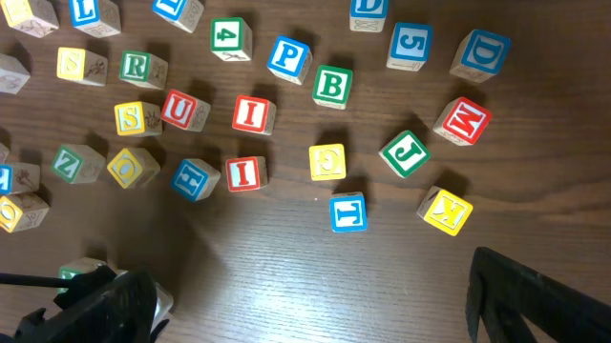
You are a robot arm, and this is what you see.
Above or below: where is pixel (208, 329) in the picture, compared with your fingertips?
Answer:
Below.
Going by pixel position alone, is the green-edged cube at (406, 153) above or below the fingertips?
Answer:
Above.
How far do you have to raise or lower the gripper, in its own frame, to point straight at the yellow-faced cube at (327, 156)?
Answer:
3.0 cm down.
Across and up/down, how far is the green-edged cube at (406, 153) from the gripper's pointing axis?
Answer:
8.6 cm to the right, 2.4 cm down.
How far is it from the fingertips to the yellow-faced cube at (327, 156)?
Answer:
18.2 cm.
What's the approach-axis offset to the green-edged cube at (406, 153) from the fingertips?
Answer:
17.0 cm.
